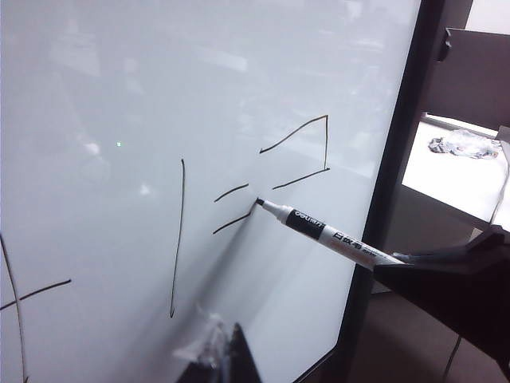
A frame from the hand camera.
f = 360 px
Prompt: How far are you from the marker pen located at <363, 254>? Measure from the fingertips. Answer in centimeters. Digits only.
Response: 17.9

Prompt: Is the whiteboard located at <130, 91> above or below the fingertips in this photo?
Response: above

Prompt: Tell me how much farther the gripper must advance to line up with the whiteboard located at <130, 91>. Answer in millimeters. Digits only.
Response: 127

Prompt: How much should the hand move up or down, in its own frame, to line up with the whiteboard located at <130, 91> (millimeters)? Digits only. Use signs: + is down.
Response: -33

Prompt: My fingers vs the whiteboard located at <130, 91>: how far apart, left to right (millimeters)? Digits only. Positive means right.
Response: -61

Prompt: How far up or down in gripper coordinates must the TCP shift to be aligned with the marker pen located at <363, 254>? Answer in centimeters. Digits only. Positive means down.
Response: 8.2

